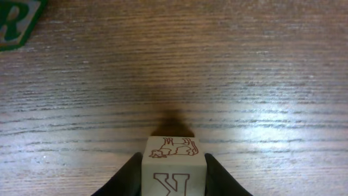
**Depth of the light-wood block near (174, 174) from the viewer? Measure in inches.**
That's 3.1 inches.

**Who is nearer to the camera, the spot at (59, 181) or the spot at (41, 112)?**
The spot at (41, 112) is in front.

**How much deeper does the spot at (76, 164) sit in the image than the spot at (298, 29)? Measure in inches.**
Roughly 1.0 inches.

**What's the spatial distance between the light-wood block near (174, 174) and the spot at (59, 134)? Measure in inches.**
3.0 inches

